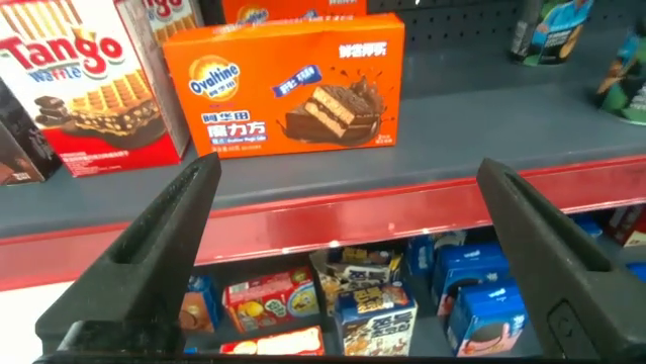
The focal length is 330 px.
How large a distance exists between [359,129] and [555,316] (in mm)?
217

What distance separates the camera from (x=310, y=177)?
0.867ft

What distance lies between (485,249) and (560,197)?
30.5 cm

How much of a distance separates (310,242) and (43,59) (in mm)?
230

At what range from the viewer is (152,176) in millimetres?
283

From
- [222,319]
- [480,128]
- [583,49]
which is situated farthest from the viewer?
[222,319]

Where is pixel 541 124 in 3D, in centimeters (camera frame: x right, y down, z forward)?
(20.3, -5.3, 30.9)

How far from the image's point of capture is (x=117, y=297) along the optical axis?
0.07m

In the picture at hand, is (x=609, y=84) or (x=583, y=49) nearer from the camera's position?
(x=609, y=84)

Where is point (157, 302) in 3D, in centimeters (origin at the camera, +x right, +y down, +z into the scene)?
(-4.0, 2.9, 7.9)

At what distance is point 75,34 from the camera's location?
0.739ft

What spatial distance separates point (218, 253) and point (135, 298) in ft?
0.61

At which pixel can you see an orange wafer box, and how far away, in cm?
[287,86], 25.7 cm

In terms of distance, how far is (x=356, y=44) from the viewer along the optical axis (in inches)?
9.41

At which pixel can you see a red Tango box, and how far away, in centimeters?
[86, 86], 24.7 centimeters

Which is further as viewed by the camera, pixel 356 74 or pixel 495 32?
pixel 495 32

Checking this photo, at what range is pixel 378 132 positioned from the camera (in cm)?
28.5

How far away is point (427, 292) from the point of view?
61.5 centimetres

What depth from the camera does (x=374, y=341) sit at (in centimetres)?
47.8
